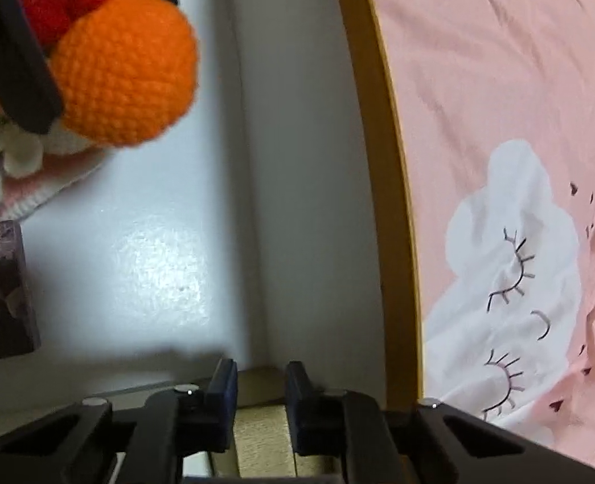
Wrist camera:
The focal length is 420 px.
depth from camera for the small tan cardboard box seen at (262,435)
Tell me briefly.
About 189 millimetres.
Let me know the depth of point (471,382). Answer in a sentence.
Point (471,382) sits about 282 millimetres away.
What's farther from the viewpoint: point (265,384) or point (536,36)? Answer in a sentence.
That would be point (536,36).
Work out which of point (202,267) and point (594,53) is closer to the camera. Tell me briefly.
Going with point (202,267).
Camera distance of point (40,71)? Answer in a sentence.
It's about 85 millimetres away.
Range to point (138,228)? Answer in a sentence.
I'd estimate 208 millimetres.
